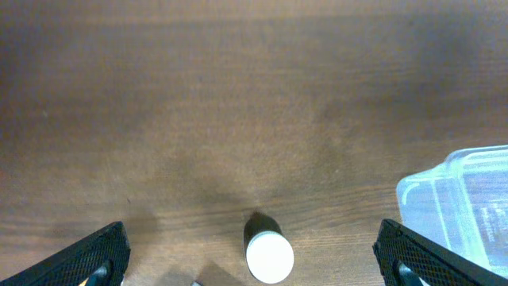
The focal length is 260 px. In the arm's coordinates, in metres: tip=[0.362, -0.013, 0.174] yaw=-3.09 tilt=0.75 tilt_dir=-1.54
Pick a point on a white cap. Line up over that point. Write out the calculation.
White cap: at (268, 253)
Spot straight below the gripper: (250, 227)
Error right in the picture ~ 0.012 m
Error up in the picture ~ -0.015 m
Picture right, in the arm's axes = (cos(yaw), sin(yaw)) = (cos(-3.09), sin(-3.09)) = (-0.999, -0.052)
Picture up, in the arm's axes = (-sin(yaw), cos(yaw)) = (0.052, -0.999)
Move = error right * picture right + error up * picture up = 0.012 * (-0.999, -0.052) + (-0.015) * (0.052, -0.999) = (-0.013, 0.014) m
Target = tip + move = (0.362, -0.013) + (-0.013, 0.014) = (0.349, 0.001) m
Distance to move = sqrt((-0.013)**2 + 0.014**2) = 0.019 m
Lined up before the move (within 0.02 m)? 0.019 < 0.02, so yes
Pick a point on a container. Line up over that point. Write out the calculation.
Container: at (452, 197)
Spot straight below the gripper: (250, 227)
Error right in the picture ~ 0.229 m
Error up in the picture ~ 0.033 m
Picture right, in the arm's axes = (cos(yaw), sin(yaw)) = (cos(-3.09), sin(-3.09)) = (-0.999, -0.052)
Picture up, in the arm's axes = (-sin(yaw), cos(yaw)) = (0.052, -0.999)
Move = error right * picture right + error up * picture up = 0.229 * (-0.999, -0.052) + 0.033 * (0.052, -0.999) = (-0.227, -0.045) m
Target = tip + move = (0.362, -0.013) + (-0.227, -0.045) = (0.135, -0.058) m
Distance to move = sqrt((-0.227)**2 + (-0.045)**2) = 0.231 m
Lined up before the move (within 0.02 m)? 0.231 >= 0.02, so no
